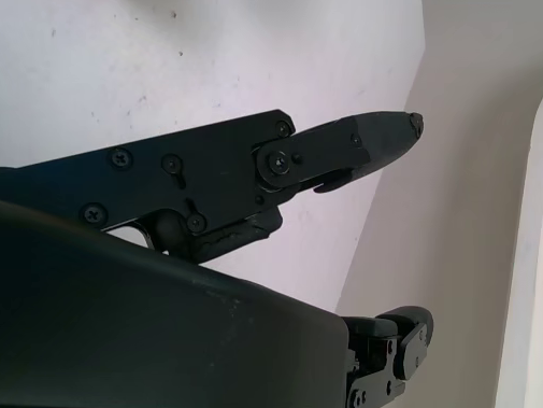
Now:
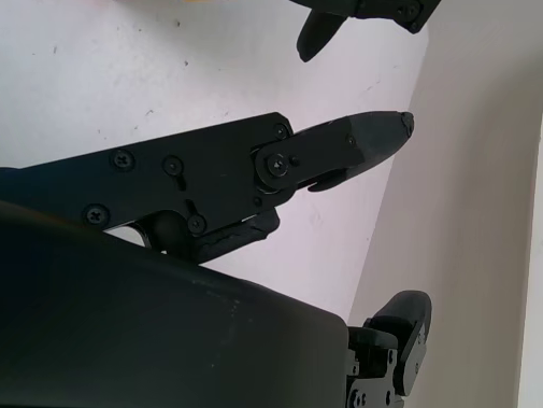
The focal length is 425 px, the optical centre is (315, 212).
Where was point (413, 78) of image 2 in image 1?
[409, 82]
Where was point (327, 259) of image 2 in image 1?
[314, 256]
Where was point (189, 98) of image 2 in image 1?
[182, 88]
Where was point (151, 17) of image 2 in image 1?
[148, 8]
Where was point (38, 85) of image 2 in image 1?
[34, 66]
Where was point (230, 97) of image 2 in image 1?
[223, 90]
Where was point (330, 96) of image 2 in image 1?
[324, 95]
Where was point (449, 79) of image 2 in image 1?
[446, 86]
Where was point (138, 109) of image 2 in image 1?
[131, 95]
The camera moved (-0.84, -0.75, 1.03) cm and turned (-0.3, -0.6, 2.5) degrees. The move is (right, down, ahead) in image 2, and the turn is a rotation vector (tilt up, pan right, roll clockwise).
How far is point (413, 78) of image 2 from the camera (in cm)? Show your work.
In image 1: (409, 82)
Lens distortion: small
With the camera's turn undone = (409, 82) rotated by (0.3, 0.6, -2.5) degrees = (408, 75)
Parallax in x = 408 - 413 = -5 px, too small to triangulate
Depth by eye ~ 88.2 cm
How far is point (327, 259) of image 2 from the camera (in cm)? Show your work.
In image 1: (314, 256)
Lens distortion: small
With the camera's turn undone = (314, 256) rotated by (0.3, 0.6, -2.5) degrees = (320, 254)
Parallax in x = 320 - 327 = -7 px, too small to triangulate
Depth by eye ~ 57.8 cm
